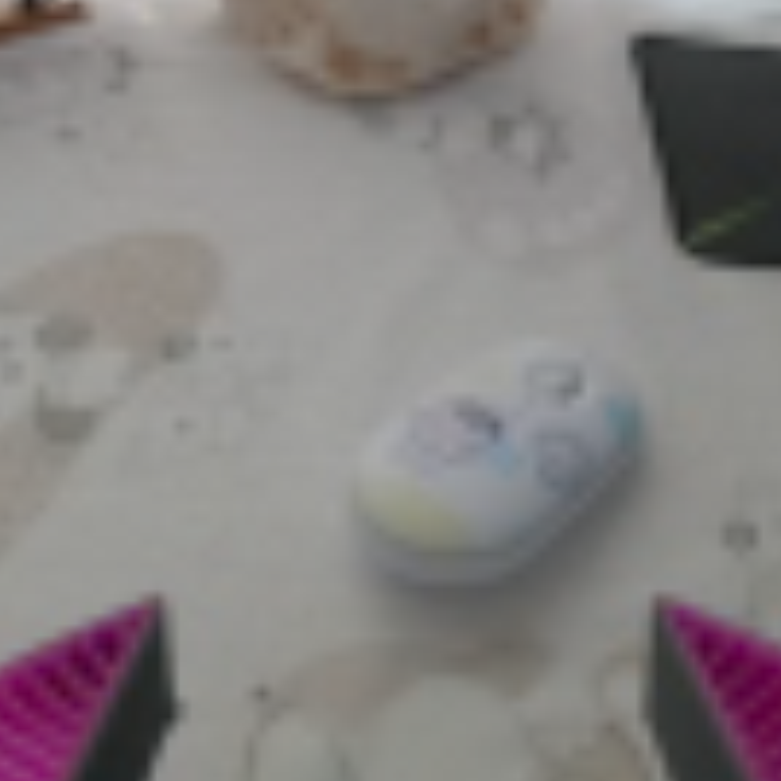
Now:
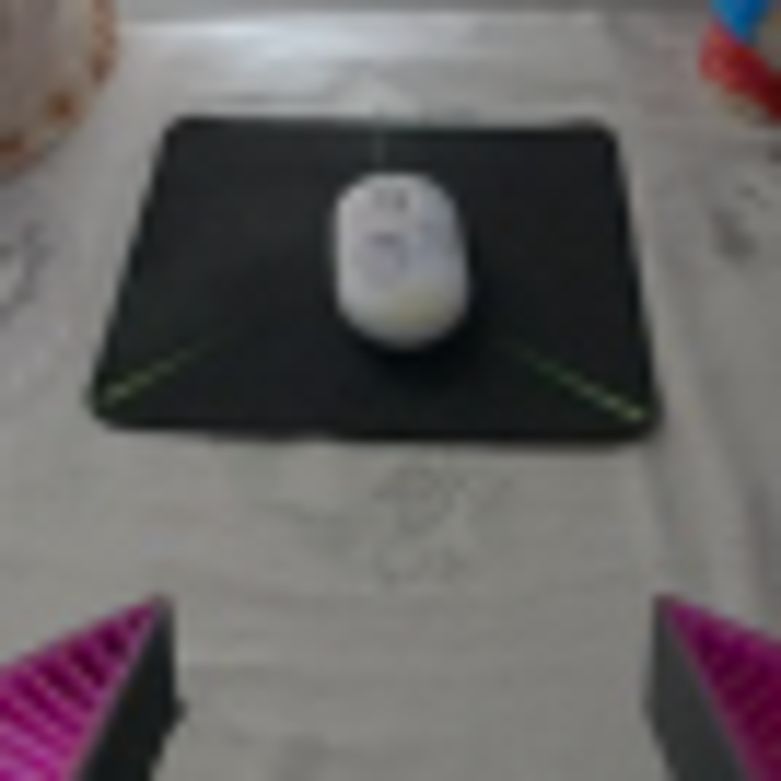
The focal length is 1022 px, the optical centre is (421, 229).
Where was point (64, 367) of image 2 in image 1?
[637, 212]
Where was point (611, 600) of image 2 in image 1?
out of view
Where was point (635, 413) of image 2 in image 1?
out of view
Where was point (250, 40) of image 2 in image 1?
out of view
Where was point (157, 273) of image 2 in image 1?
[688, 144]
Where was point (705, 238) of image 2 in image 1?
out of view
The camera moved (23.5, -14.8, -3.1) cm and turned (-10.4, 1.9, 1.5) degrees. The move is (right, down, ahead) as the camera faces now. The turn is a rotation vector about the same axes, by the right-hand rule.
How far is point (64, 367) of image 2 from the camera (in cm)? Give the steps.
In image 1: (637, 212)
Lens distortion: too large to triangulate
Depth by eye ≈ 44.4 cm
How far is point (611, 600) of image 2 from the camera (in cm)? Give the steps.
In image 1: out of view, so can't triangulate
Depth by eye ≈ 37.9 cm
